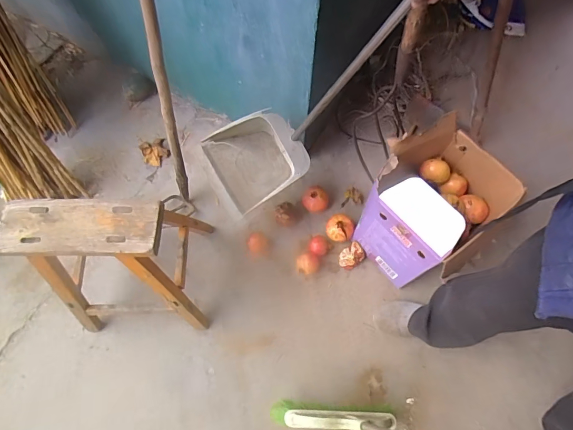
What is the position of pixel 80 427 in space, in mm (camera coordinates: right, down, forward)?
(-585, 603, 1058)

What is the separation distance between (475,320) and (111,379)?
100.5cm

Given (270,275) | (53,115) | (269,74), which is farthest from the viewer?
(53,115)

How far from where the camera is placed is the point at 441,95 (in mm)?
1364

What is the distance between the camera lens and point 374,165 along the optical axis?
56.02 inches

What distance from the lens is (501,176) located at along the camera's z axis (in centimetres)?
101.1

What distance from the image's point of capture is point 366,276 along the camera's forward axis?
1210 mm

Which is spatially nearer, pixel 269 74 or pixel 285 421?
pixel 285 421

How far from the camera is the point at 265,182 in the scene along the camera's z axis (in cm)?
108.3

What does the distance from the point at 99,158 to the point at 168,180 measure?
0.327 meters

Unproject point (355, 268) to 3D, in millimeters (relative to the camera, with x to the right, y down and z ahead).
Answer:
(226, 174, 1211)

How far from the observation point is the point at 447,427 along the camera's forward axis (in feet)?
3.405

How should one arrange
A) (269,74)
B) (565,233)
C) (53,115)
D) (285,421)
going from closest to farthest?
1. (565,233)
2. (285,421)
3. (269,74)
4. (53,115)

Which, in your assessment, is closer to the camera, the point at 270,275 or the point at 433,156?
the point at 433,156

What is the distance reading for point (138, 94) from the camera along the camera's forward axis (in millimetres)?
1451

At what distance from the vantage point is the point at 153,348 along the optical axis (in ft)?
3.751

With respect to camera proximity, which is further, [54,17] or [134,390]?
[54,17]

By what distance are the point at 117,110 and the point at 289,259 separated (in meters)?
0.946

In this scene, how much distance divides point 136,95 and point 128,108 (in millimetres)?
83

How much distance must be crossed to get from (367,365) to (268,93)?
85.3 cm

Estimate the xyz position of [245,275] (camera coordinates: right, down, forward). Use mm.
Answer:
(-137, 202, 1232)

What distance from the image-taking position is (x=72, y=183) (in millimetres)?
1313

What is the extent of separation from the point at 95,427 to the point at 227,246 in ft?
2.077
